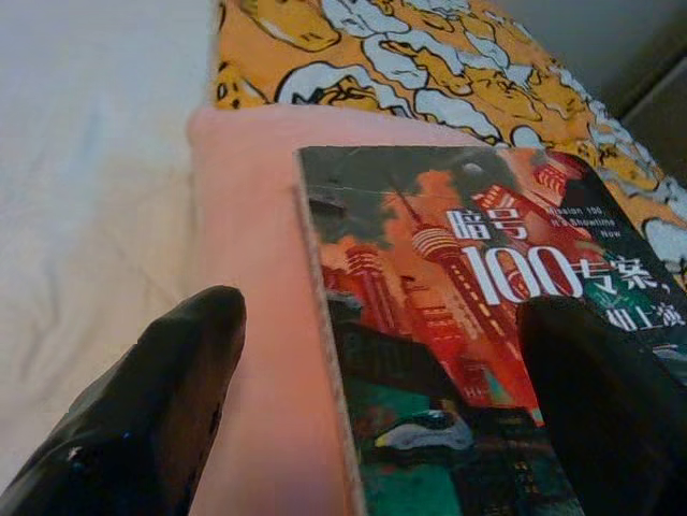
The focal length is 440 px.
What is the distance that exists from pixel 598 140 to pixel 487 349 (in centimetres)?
74.1

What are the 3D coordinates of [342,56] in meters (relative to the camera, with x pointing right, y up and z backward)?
(-0.002, 0.253, -0.545)

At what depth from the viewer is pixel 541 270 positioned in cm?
16.9

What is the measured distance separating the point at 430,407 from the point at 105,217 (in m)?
0.250

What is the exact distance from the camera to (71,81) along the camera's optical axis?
34.6 cm

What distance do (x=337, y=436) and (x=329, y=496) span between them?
0.016 meters

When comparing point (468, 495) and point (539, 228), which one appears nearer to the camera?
point (468, 495)

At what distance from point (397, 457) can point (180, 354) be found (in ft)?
0.247

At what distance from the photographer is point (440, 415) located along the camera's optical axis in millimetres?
128

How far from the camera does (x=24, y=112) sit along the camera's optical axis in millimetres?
309

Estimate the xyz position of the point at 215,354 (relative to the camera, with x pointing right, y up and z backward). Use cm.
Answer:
(-2.5, -1.8, -8.3)

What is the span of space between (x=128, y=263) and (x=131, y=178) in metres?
0.075

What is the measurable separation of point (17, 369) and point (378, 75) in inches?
19.07

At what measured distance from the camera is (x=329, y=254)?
0.157 m

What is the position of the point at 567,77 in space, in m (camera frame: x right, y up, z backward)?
(0.460, 0.372, -0.892)

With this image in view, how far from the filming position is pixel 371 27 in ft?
2.109

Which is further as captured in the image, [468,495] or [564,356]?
[468,495]

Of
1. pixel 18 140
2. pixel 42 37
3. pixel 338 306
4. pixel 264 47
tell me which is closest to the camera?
pixel 338 306

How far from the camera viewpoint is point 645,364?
0.068m

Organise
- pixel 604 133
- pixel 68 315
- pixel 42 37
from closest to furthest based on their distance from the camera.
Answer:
pixel 68 315 → pixel 42 37 → pixel 604 133

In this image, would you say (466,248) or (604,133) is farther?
(604,133)

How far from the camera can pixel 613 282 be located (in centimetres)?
17.2

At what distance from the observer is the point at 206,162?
0.278 m
